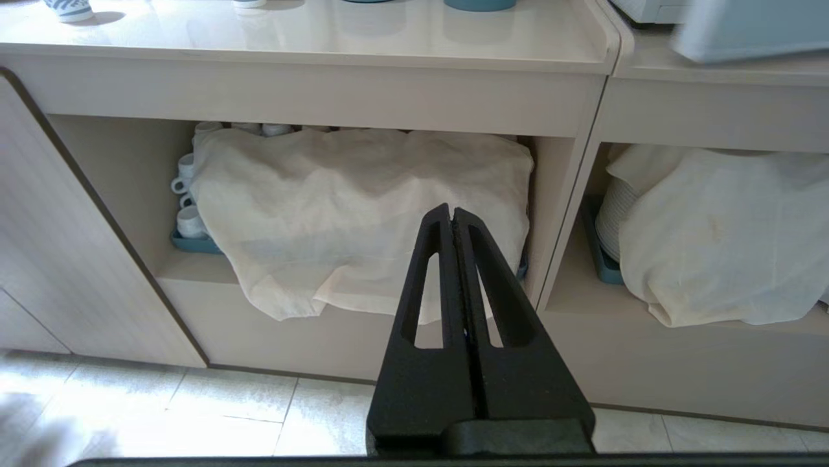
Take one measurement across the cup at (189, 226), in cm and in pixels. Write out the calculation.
Real size ≈ 7.1 cm
Edge pixels: (182, 209), (195, 238)
Size in the image = √((195 - 182)² + (238 - 209)²) = 32 px
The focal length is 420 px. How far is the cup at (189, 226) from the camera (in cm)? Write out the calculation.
Distance from the camera = focal length · real size / size in the image = 420 · 7.1 / 32 = 93.2 cm
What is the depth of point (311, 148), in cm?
88.5
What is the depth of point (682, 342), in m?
0.867
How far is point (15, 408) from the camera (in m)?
1.115
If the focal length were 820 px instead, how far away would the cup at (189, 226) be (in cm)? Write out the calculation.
Distance from the camera = focal length · real size / size in the image = 820 · 7.1 / 32 = 181.9 cm
